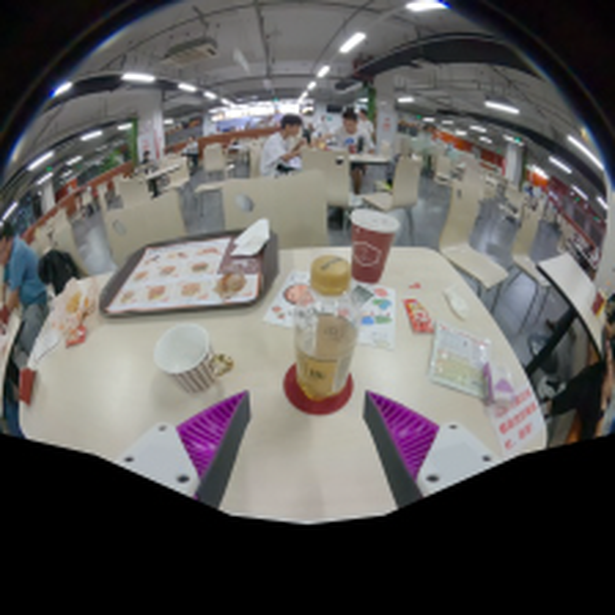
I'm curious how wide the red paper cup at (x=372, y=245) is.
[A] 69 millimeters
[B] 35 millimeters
[A]
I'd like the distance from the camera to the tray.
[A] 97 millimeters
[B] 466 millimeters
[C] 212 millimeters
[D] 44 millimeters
[B]
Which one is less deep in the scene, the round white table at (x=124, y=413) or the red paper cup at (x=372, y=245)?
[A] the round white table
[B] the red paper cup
[A]
